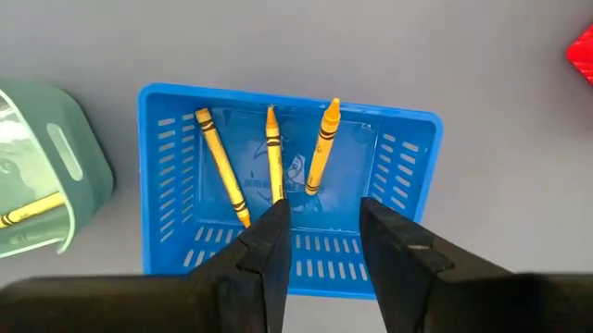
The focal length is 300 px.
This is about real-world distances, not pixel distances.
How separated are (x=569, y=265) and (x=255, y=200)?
255 mm

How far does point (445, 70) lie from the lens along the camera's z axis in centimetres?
19.7

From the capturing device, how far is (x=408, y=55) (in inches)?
7.64

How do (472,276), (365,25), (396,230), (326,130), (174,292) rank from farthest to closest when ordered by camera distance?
(365,25) → (326,130) → (396,230) → (472,276) → (174,292)

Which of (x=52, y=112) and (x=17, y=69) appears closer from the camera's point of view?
(x=52, y=112)

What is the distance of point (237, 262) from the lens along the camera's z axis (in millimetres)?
62

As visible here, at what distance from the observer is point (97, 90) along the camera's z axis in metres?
0.19

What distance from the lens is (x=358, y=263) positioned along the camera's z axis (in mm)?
200

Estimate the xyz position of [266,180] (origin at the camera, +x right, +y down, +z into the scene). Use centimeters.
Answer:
(-2.2, 1.1, 21.2)

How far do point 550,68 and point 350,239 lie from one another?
17.8 centimetres

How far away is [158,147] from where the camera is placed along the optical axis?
0.16 m

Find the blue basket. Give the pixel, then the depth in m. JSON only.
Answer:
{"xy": [320, 215], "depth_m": 0.221}

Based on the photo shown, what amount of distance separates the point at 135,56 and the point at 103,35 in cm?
2.2

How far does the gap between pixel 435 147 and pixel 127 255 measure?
0.744ft

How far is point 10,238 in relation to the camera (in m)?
0.20

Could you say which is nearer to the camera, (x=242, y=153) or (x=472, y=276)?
(x=472, y=276)

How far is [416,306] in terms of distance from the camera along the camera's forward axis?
66 millimetres

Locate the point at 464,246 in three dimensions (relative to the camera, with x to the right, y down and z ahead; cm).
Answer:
(13.0, 6.3, 23.2)
